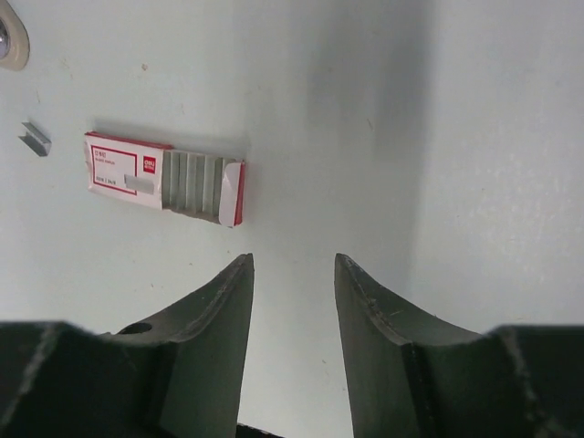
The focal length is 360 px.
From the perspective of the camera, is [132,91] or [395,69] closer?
[395,69]

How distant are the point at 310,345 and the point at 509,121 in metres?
0.160

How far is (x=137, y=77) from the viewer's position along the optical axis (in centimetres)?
22.1

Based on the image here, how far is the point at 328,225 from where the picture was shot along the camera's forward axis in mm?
195

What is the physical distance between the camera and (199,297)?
0.096m

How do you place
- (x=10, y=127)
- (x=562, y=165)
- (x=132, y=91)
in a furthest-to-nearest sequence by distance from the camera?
(x=10, y=127)
(x=132, y=91)
(x=562, y=165)

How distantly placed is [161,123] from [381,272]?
16.0 centimetres

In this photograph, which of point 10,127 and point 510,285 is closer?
point 510,285

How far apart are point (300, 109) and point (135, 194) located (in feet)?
0.403

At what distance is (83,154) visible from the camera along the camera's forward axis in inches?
10.06

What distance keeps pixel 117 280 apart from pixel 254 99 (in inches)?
7.09

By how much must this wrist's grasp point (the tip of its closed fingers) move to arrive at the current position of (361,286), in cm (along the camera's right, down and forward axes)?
(2.0, 0.2, -4.6)

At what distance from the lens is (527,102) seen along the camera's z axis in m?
0.147

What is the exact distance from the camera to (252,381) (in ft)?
0.806

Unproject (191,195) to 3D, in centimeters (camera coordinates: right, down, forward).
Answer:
(-6.5, -1.6, 22.2)

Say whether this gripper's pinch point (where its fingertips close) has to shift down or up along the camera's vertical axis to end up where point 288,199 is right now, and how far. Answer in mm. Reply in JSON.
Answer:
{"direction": "up", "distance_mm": 29}

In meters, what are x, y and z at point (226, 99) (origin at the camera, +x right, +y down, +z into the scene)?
(-0.039, -0.068, 0.200)

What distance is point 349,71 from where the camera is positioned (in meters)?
0.171

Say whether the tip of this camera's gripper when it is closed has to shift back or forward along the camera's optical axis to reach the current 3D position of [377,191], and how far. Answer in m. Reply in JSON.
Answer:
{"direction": "forward", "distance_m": 0.030}

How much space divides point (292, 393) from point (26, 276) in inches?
10.56

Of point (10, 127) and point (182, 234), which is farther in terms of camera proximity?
point (10, 127)

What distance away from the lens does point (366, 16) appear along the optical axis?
0.534 feet

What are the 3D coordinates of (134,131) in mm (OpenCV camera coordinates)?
(-106, -59, 232)

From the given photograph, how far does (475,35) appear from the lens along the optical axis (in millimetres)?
148

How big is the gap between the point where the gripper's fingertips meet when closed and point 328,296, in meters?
0.065

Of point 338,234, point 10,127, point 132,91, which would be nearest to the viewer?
point 338,234

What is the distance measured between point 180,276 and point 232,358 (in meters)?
0.161
